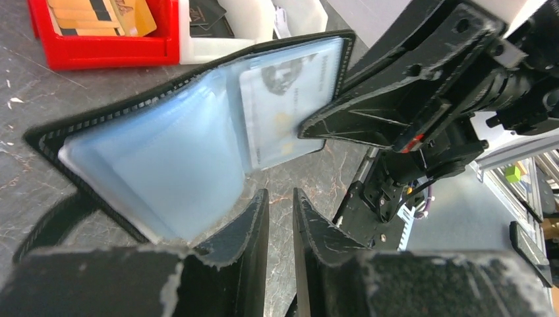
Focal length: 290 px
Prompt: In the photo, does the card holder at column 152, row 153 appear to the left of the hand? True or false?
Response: true

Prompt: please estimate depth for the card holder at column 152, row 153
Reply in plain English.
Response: The camera is 13.0 cm from the card holder at column 152, row 153.

